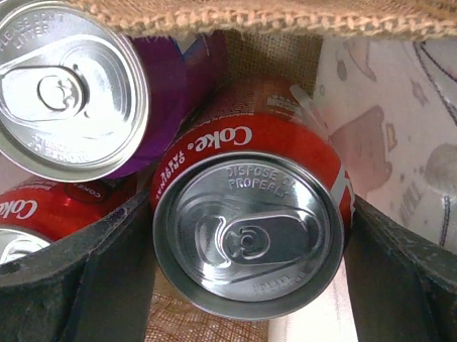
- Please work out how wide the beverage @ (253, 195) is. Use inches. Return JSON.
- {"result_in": 2.5}
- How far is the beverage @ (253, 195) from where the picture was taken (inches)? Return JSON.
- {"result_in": 4.3}
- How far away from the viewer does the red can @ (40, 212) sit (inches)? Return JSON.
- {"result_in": 4.9}
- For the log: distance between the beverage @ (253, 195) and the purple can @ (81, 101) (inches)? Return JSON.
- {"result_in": 2.2}
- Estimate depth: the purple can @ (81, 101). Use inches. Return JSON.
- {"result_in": 4.3}
